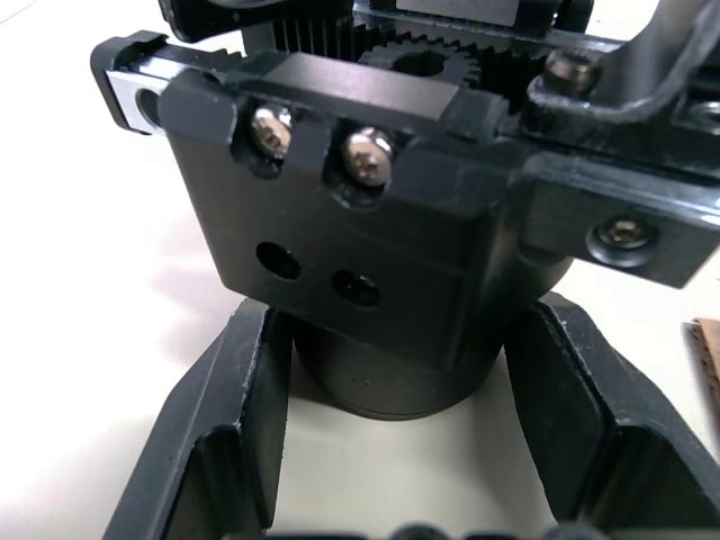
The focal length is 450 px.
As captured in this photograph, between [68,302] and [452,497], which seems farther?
[68,302]

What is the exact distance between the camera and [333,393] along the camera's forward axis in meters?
0.084

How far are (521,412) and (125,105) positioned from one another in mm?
85

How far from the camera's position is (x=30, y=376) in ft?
0.323

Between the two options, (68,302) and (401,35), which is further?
(68,302)

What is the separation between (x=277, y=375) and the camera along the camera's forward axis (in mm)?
75

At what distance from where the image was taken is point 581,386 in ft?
0.204

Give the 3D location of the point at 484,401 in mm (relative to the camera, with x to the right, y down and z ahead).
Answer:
(26, 27, 94)

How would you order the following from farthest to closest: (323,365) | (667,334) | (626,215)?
(667,334) → (323,365) → (626,215)

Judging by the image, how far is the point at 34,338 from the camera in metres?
0.105

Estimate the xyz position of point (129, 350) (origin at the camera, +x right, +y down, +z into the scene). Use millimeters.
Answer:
(-53, 18, 102)

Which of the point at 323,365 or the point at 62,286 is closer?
the point at 323,365

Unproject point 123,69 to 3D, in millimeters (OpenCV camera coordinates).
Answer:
(-35, -30, 65)

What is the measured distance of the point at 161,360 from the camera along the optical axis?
100mm

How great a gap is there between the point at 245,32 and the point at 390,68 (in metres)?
0.029

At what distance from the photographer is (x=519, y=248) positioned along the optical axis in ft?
0.176

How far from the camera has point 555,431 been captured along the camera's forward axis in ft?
0.226

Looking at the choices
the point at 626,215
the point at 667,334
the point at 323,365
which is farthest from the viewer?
the point at 667,334

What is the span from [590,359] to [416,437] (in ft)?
0.130

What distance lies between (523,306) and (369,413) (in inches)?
1.51

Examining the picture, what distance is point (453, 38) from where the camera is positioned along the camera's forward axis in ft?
0.218

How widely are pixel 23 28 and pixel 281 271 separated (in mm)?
270

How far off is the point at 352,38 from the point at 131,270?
0.275 feet
